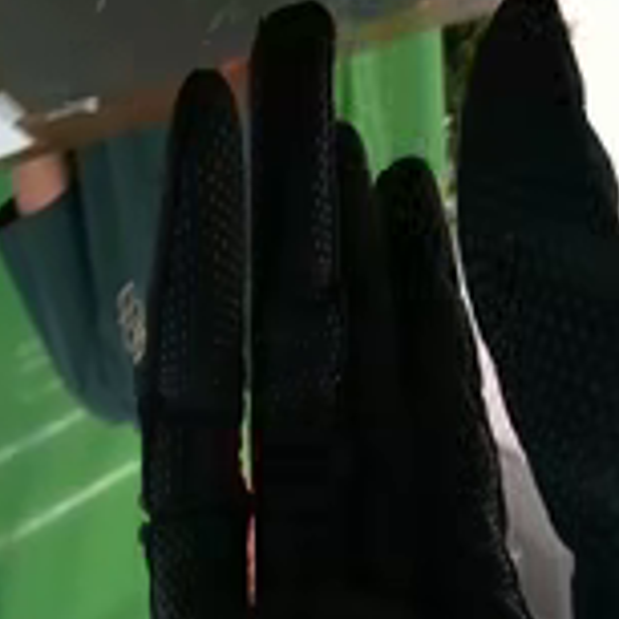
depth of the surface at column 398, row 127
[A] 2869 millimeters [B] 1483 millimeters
B
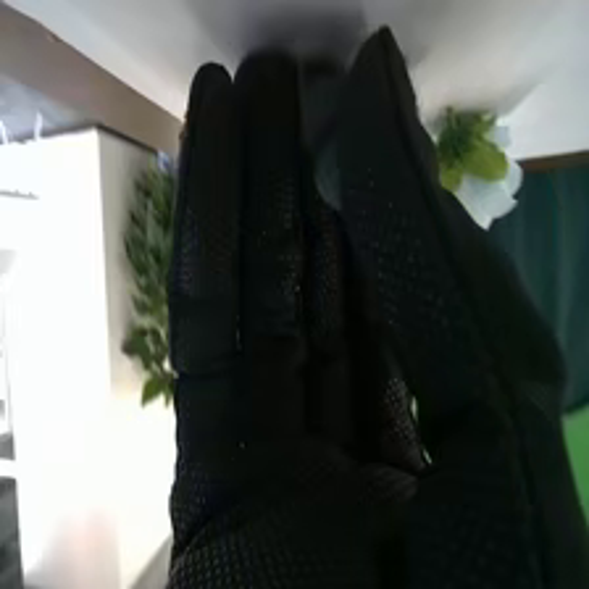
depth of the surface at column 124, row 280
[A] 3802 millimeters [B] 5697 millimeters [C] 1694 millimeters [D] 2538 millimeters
D
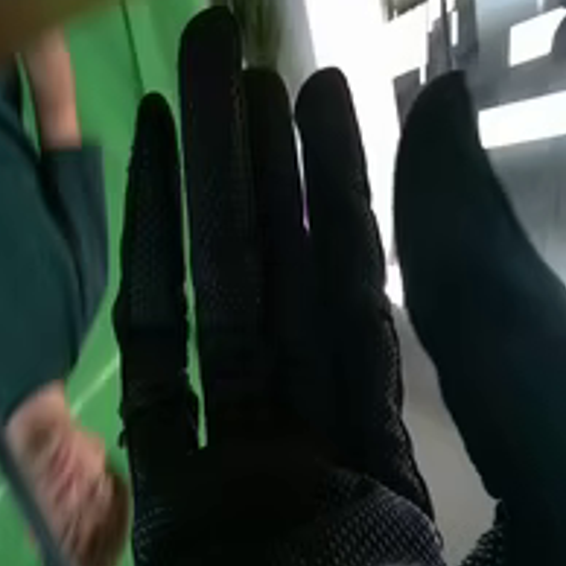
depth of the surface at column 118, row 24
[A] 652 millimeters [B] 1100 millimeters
B
